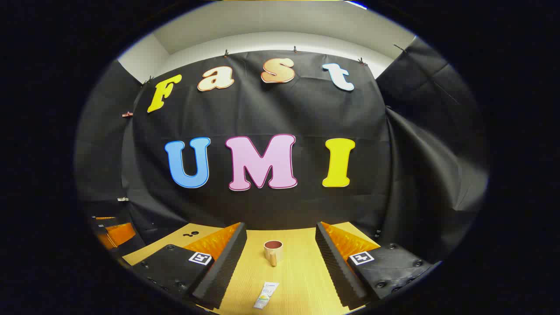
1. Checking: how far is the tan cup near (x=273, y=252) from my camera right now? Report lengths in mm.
It's roughly 415 mm from the lens.
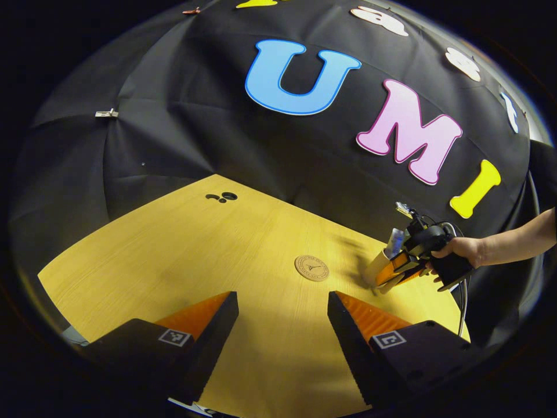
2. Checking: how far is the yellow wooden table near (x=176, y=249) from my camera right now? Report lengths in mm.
It's roughly 310 mm from the lens.
